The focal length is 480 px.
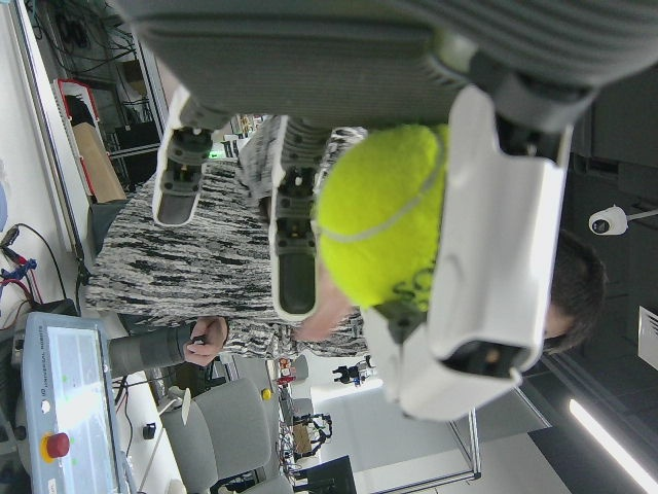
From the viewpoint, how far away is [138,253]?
2.870 feet

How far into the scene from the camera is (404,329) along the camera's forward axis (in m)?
0.10

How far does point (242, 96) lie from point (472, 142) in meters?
0.05

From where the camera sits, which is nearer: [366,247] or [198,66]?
[198,66]

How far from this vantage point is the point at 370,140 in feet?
0.37

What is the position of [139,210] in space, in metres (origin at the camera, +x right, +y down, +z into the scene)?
(-0.356, -0.064, 0.885)

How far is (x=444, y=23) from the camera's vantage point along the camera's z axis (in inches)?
2.44

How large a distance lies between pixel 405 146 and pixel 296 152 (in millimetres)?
89

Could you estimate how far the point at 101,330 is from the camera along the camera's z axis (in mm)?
831

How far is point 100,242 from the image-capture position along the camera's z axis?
3.509 ft

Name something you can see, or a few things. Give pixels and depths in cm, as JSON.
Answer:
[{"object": "ball", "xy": [386, 216], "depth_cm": 10.8}]

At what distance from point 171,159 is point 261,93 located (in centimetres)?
10.5

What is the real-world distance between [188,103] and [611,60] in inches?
4.55

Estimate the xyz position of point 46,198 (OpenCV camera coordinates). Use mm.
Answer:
(-550, -91, 920)

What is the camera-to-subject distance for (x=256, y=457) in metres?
2.17

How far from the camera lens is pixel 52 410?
2.060 feet

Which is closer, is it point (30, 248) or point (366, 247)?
point (366, 247)

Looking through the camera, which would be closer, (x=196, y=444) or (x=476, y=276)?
(x=476, y=276)
